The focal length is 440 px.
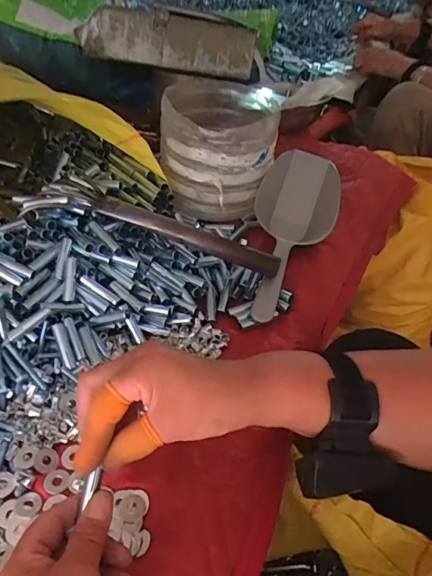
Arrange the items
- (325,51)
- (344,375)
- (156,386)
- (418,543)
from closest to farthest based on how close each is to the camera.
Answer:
(156,386)
(344,375)
(418,543)
(325,51)

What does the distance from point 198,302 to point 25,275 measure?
187mm

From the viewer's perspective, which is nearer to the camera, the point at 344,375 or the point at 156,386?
the point at 156,386

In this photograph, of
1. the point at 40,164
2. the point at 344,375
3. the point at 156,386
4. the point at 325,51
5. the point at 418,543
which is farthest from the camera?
the point at 325,51

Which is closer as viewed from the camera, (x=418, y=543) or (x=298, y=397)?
(x=298, y=397)

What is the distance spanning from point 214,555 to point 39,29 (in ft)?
2.788

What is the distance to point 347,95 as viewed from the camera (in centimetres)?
87.7

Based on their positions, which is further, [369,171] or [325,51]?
[325,51]

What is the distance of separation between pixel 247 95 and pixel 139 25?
18.7 centimetres

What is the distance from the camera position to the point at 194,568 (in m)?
0.323

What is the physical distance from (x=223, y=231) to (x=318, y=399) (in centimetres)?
33.7

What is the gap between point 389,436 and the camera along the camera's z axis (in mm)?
324

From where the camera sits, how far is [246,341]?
472 millimetres

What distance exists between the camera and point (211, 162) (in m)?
0.539

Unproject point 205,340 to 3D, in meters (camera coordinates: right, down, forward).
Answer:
(-0.011, 0.057, 0.476)

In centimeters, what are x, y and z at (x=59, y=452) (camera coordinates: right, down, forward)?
(-14.2, 14.9, 39.8)

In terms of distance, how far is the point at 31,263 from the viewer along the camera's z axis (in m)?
0.479

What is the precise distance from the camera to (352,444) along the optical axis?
31.8cm

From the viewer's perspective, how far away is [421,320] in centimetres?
89.5

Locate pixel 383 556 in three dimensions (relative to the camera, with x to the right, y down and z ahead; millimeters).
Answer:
(143, 229, 374)

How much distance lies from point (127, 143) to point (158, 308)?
0.706 feet

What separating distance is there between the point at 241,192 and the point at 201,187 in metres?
0.055

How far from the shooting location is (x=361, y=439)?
0.319 metres
